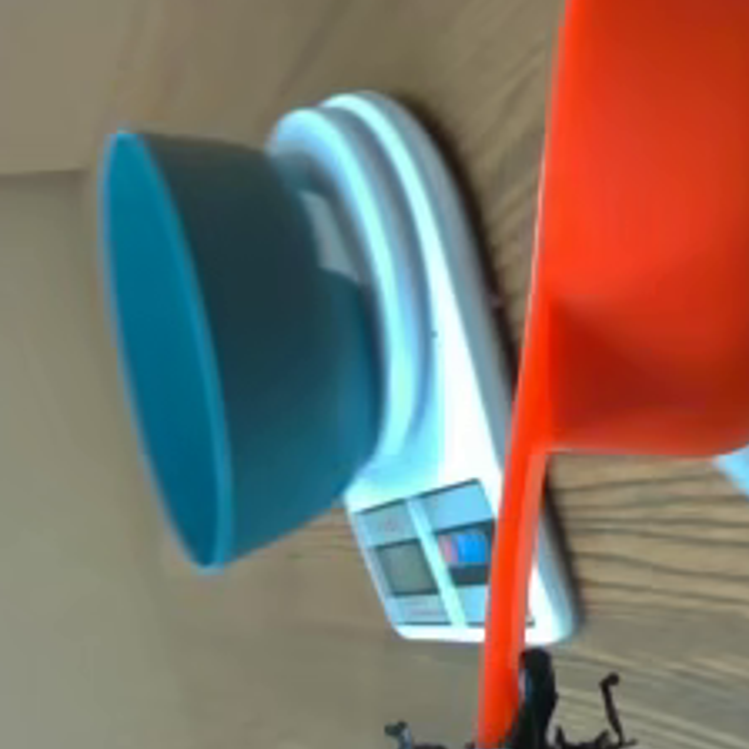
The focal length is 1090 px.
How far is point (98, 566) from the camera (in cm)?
111.0
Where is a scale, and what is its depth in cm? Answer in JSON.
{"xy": [356, 152], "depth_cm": 38.3}
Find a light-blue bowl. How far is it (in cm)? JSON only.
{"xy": [245, 332], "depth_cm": 34.3}
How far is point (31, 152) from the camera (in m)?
1.037
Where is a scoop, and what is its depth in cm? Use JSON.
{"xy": [703, 128], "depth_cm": 10.3}
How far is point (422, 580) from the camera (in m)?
0.452
